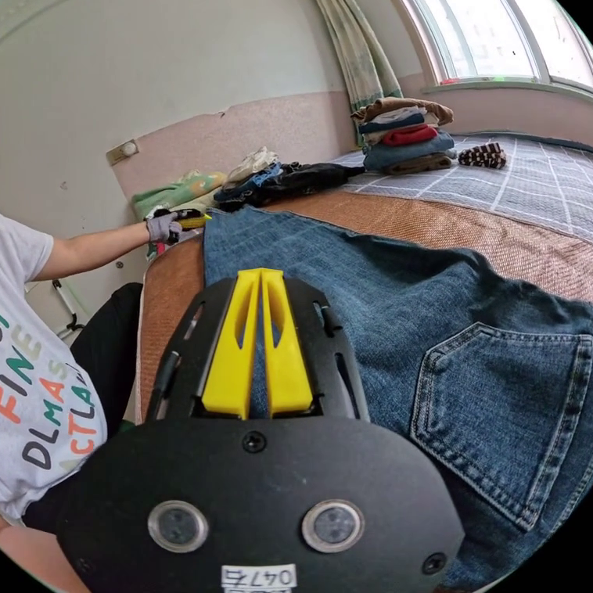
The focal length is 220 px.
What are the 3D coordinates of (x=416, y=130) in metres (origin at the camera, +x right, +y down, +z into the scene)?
(0.656, -0.836, 0.858)

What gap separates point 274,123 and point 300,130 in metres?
0.338

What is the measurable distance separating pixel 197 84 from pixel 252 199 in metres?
1.560

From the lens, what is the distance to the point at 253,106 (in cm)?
171.6

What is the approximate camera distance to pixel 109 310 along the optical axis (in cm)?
72.4

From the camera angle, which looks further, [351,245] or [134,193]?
[134,193]

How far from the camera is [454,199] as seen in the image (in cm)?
63.7

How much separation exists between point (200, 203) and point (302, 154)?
4.956 feet

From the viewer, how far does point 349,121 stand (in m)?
2.350

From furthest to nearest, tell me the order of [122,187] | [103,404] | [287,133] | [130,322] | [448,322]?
1. [287,133]
2. [122,187]
3. [130,322]
4. [103,404]
5. [448,322]

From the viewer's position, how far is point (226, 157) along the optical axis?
1837 millimetres

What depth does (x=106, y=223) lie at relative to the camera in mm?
1501

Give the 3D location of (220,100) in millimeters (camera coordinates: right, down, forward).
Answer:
(-698, -1903, 1532)

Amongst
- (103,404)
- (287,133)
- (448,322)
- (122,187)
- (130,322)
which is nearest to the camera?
(448,322)

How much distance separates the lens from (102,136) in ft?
3.681

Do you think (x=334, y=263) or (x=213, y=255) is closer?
(x=334, y=263)

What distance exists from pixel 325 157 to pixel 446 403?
288.9 centimetres

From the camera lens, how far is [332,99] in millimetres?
2096

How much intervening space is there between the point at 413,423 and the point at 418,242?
0.462m

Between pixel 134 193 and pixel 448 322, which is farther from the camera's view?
pixel 134 193

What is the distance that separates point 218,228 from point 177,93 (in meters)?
1.732

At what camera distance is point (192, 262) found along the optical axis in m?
0.798

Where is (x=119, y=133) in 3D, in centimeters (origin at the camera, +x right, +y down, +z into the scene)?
(-155.3, -143.8, 120.2)
